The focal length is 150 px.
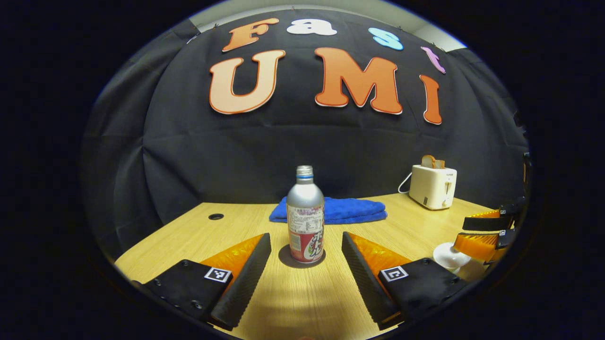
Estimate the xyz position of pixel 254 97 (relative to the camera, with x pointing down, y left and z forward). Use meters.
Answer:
(-0.285, 0.158, 0.423)

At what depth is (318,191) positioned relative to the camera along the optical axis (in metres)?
0.218

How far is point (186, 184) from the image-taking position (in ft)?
1.549

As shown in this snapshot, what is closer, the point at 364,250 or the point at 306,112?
the point at 364,250

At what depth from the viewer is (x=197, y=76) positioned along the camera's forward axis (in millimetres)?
374

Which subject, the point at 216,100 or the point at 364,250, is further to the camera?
the point at 216,100

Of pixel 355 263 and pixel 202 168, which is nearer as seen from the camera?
pixel 355 263

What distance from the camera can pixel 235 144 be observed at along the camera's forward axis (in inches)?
18.22

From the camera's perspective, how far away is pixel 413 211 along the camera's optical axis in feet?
1.272

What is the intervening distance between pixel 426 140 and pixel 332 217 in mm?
593

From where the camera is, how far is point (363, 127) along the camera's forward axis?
18.87 inches

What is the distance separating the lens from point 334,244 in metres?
0.283

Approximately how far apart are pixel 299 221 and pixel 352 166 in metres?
0.375

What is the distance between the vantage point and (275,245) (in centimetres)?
28.4

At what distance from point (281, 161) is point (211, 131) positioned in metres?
0.281

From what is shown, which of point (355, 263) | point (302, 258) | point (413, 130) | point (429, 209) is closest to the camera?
point (355, 263)

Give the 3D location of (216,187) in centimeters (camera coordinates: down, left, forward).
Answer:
(6.1, 32.4, 49.9)

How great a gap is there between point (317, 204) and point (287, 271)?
14.4cm

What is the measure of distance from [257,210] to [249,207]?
45 mm

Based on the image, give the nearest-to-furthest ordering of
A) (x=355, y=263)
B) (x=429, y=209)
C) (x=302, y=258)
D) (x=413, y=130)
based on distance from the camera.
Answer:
(x=355, y=263), (x=302, y=258), (x=429, y=209), (x=413, y=130)

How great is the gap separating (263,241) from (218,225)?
31.1cm

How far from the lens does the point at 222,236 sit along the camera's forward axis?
292mm

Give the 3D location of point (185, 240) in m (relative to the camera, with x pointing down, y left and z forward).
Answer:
(0.180, 0.278, 0.241)
